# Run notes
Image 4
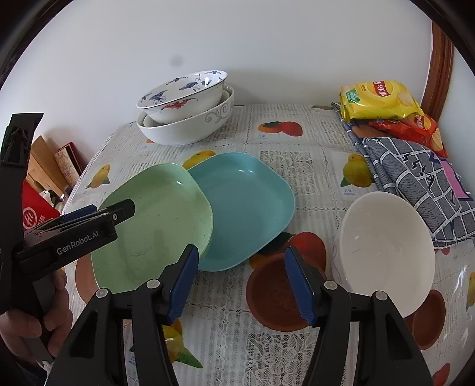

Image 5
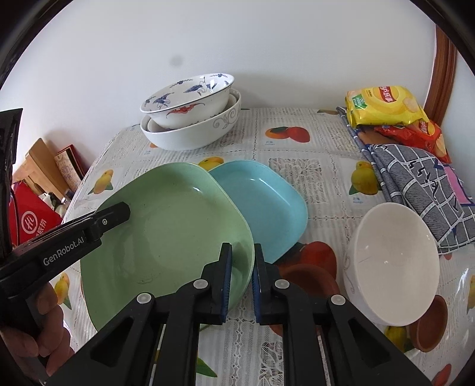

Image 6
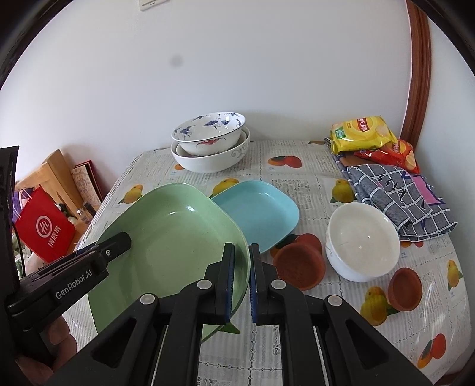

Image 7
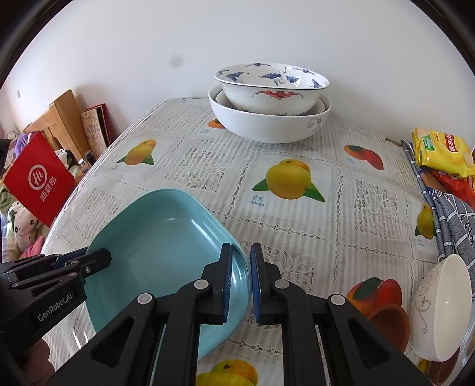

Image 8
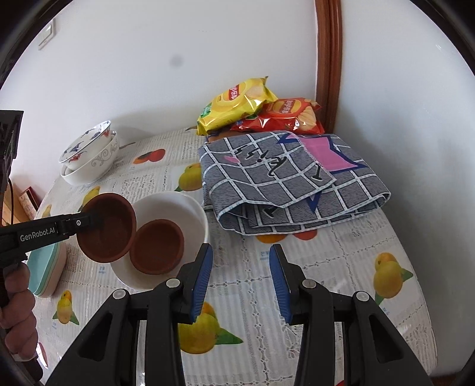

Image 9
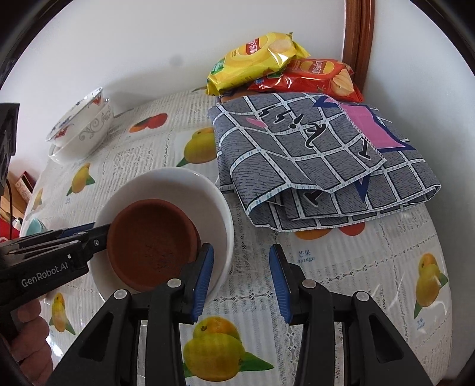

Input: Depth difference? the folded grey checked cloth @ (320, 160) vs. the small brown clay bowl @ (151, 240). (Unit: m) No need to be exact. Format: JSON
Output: {"result_m": 0.04}
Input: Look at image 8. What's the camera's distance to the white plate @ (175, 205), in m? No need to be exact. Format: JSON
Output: {"result_m": 0.21}
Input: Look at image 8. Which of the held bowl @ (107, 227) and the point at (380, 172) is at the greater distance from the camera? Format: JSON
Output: {"result": "point at (380, 172)"}
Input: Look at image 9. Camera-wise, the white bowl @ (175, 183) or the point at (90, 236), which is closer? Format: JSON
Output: {"result": "point at (90, 236)"}
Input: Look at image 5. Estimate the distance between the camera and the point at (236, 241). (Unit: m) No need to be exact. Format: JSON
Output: {"result_m": 0.13}
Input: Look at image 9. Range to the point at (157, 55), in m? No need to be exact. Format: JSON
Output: {"result_m": 0.28}
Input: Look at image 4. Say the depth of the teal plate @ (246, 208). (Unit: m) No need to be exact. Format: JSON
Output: {"result_m": 0.22}
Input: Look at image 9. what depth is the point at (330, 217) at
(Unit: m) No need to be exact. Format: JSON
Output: {"result_m": 0.16}
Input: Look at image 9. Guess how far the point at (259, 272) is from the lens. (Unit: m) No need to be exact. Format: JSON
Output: {"result_m": 0.15}
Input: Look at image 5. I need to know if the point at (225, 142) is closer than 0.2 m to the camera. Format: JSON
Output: {"result": false}
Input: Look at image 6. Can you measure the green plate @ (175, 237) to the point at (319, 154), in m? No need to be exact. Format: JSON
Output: {"result_m": 0.43}
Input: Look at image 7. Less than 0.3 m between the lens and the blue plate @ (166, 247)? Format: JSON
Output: {"result": true}
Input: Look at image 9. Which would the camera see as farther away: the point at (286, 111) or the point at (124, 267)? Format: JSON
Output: {"result": "point at (286, 111)"}
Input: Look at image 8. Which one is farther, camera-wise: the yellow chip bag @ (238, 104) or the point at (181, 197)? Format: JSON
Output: {"result": "yellow chip bag @ (238, 104)"}
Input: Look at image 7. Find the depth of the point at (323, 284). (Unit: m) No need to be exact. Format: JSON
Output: {"result_m": 0.15}
